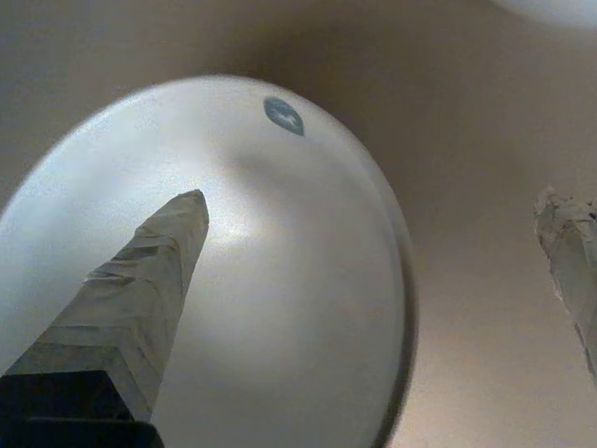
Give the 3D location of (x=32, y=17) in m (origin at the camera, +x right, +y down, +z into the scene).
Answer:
(-0.144, -0.112, 0.259)

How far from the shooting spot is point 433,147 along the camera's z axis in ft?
0.537

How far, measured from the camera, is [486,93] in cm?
16.1

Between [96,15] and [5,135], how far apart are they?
7.6 centimetres

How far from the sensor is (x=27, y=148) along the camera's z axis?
23.1 centimetres

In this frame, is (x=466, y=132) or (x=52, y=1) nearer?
(x=466, y=132)

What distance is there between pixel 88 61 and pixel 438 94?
0.571ft

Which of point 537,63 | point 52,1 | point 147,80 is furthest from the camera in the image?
point 52,1

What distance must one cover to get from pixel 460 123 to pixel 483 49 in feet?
0.103

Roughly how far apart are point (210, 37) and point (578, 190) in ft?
0.553

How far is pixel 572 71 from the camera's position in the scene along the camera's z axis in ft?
0.497

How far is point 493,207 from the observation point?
15.2cm

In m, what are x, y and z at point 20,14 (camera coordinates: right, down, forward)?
(-0.153, -0.116, 0.263)

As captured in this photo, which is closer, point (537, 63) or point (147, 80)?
point (537, 63)

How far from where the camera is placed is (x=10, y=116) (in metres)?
0.242

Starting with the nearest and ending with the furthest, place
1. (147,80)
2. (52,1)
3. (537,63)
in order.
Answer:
(537,63)
(147,80)
(52,1)

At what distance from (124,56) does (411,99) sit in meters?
0.144

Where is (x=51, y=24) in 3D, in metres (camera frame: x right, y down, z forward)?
(-0.131, -0.106, 0.253)

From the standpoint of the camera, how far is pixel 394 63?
17.7cm

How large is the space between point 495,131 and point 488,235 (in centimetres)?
3.8

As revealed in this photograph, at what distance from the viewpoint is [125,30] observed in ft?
0.764

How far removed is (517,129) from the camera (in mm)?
154
